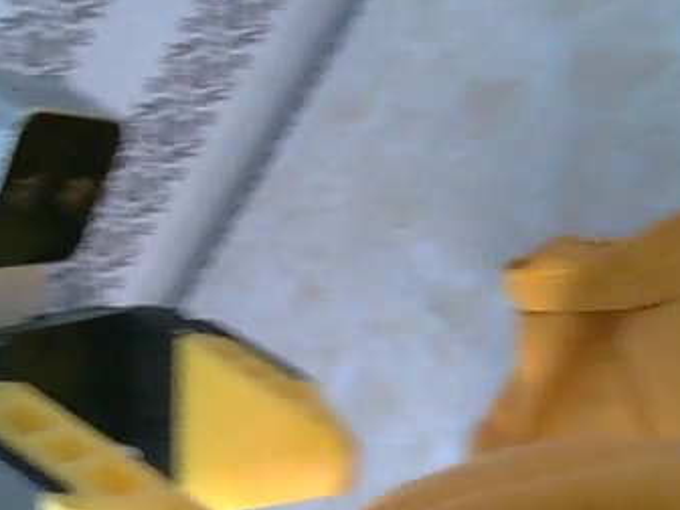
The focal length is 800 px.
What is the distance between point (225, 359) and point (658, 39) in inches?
12.72

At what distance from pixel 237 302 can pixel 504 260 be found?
0.871ft

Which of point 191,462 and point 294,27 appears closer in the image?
point 191,462

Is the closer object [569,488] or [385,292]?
[569,488]

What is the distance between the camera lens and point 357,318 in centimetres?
52.0

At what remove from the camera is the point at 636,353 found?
13.44 inches

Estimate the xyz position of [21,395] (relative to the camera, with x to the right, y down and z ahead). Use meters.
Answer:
(-0.068, 0.030, 0.164)

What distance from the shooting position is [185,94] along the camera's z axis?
73.2 cm

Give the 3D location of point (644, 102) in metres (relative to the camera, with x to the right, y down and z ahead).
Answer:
(0.154, -0.077, 0.426)

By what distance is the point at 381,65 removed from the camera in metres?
0.636

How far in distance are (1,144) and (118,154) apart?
40mm

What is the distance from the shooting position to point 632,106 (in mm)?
430

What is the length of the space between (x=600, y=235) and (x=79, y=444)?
0.314 meters

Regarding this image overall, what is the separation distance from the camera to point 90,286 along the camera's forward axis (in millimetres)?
744

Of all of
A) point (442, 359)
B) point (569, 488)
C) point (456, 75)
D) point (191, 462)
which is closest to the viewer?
point (569, 488)

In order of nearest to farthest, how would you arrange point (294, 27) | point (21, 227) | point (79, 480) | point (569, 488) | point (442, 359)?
point (569, 488)
point (79, 480)
point (21, 227)
point (442, 359)
point (294, 27)

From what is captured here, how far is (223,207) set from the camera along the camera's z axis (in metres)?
0.742

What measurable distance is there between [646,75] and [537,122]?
0.065 metres

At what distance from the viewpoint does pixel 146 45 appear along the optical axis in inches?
27.70

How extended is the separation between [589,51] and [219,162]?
1.283 feet

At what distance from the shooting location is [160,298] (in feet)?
2.565

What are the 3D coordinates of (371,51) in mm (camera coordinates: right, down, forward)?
(24, -161, 660)

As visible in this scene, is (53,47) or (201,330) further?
(53,47)
